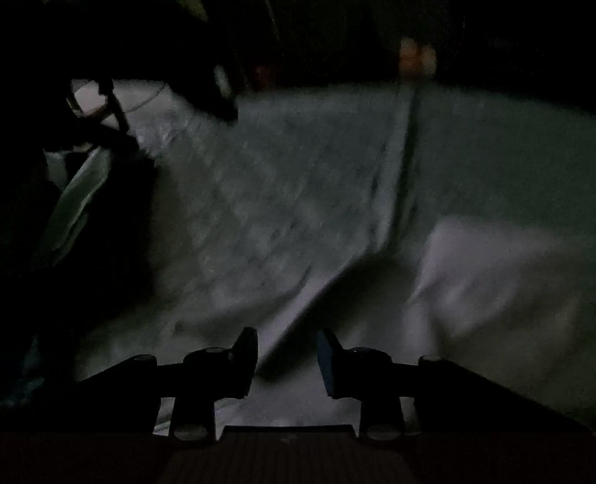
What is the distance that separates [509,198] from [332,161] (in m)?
0.194

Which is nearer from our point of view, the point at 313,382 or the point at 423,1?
the point at 313,382

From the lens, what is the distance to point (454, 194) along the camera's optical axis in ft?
0.912

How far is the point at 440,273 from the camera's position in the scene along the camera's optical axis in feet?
0.692

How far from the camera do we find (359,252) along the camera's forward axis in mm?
250

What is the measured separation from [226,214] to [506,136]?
0.358m

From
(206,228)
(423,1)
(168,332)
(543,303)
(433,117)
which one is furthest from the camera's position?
(423,1)

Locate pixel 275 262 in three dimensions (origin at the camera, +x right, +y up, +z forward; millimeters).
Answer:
(-18, -16, 261)

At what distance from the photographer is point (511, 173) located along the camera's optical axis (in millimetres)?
287

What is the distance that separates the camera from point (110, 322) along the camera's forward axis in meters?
0.247

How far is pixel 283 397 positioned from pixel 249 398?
0.070ft

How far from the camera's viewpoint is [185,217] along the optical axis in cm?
33.7

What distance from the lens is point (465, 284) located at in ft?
0.648

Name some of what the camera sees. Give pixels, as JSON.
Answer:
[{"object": "white garment", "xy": [486, 283]}]

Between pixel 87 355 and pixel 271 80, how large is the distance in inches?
40.47

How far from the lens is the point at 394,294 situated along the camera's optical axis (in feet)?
0.706

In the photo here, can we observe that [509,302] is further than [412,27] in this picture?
No

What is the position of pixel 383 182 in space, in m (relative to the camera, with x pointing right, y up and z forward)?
(0.084, 0.058, 0.310)
